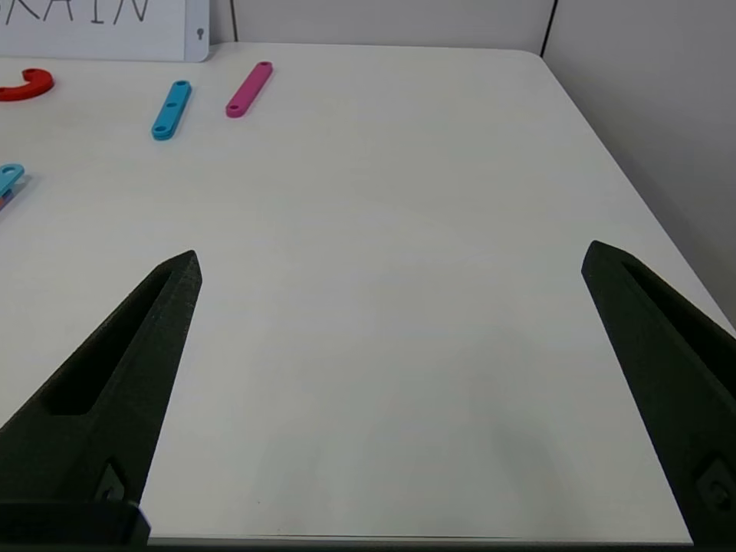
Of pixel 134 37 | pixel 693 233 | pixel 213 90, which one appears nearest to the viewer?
pixel 693 233

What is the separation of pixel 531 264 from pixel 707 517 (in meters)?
0.266

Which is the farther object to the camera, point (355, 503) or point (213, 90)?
point (213, 90)

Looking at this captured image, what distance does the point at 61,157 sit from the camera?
1.374 ft

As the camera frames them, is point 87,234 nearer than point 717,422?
No

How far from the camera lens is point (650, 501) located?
219 mm

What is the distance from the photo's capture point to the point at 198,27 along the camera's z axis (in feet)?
1.881

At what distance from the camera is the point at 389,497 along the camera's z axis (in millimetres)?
217

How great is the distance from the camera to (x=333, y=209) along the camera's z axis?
0.375m

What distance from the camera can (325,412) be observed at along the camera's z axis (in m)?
0.248

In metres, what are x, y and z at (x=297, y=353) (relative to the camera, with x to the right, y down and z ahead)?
(-0.039, 0.043, 0.274)

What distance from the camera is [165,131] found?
44.5 cm

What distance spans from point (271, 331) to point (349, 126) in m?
0.261

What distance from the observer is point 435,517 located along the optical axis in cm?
21.1

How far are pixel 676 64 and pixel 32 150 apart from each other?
58.1cm

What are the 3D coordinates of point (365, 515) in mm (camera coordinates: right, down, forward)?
(-1, 102, 210)

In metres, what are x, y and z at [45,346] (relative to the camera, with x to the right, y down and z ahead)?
(-0.181, 0.039, 0.273)

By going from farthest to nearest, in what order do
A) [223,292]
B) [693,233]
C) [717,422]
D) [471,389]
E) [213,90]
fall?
[213,90], [693,233], [223,292], [471,389], [717,422]

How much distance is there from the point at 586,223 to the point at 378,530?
0.275 metres

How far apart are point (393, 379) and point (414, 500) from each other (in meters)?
0.065

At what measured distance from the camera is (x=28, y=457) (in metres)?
0.069

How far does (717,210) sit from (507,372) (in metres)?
0.311

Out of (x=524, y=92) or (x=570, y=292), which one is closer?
(x=570, y=292)
